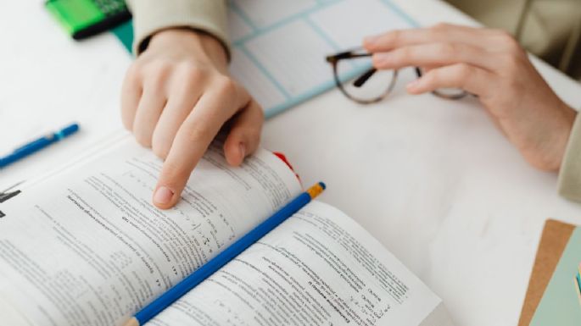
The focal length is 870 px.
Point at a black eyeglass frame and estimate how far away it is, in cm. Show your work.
Position in the image: (369, 74)
Opposite edges: (325, 58), (467, 94)
Size in pixels = √((467 - 325)² + (94 - 58)²) = 146 px
Actual size ≈ 13.4 cm
Distance = focal length × actual size / size in pixels = 870 × 13.4 / 146 = 79.8 cm
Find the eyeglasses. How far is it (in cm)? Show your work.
Position in the image: (371, 78)
Opposite edges: (332, 69), (463, 96)
Size in pixels = √((463 - 332)² + (96 - 69)²) = 134 px
Actual size ≈ 12.1 cm
Distance = focal length × actual size / size in pixels = 870 × 12.1 / 134 = 78.6 cm
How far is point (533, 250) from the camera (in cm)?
67.9
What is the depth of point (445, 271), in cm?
66.5
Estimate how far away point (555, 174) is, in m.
0.734
